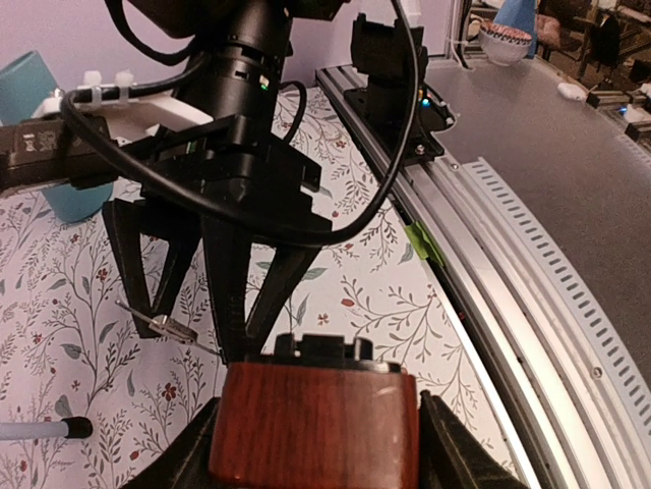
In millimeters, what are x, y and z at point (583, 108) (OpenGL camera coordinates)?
(498, 251, -500)

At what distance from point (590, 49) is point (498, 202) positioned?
9.263 ft

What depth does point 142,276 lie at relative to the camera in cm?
17.5

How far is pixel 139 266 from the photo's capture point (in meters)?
0.174

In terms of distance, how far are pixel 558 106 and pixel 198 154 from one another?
0.644 meters

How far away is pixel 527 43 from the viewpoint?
1.804 ft

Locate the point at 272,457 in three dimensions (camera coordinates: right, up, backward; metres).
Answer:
(-0.009, -0.037, -0.051)

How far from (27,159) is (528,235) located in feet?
1.291

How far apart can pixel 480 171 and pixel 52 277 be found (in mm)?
533

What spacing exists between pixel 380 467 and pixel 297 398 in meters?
0.019

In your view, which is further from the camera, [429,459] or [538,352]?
[538,352]

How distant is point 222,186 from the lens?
120mm

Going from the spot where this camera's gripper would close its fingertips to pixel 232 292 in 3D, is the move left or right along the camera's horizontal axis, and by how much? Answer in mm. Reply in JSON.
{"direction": "left", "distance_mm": 34}

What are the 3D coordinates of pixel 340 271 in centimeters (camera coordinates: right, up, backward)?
(1.6, -2.8, -31.2)

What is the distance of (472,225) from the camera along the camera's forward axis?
33.7cm

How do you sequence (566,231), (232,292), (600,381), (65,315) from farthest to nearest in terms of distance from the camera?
1. (566,231)
2. (65,315)
3. (600,381)
4. (232,292)

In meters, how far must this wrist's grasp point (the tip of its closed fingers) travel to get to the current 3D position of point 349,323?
0.187

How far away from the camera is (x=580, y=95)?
517 millimetres

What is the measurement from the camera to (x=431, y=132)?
0.440 m

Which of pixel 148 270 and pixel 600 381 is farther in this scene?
pixel 148 270

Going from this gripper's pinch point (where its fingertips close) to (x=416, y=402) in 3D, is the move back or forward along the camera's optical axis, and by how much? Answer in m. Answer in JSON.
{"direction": "back", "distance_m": 0.033}

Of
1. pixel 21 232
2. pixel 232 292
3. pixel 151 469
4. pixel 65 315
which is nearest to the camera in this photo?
pixel 151 469

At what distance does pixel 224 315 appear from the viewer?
5.10 inches

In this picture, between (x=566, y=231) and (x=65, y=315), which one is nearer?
(x=65, y=315)

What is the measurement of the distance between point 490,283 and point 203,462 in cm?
29.1

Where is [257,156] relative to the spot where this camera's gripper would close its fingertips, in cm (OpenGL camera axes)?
(-2.6, 8.5, -3.9)

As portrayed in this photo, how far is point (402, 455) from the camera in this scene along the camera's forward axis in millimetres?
51
